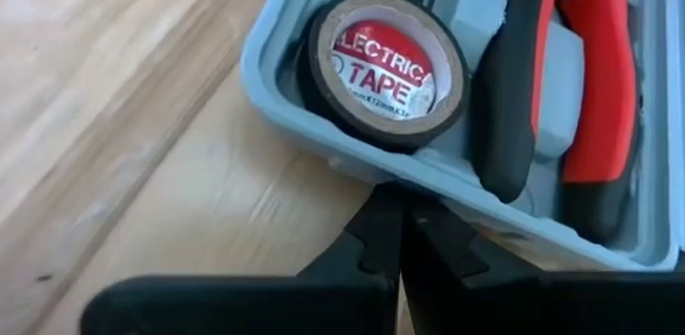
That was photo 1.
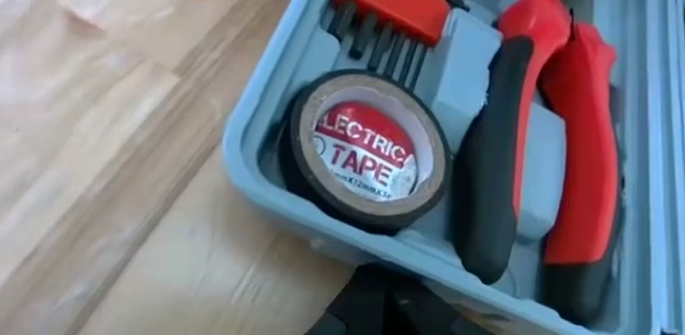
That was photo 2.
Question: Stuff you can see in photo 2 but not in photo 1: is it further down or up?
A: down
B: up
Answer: B

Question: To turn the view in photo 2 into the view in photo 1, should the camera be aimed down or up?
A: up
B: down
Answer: B

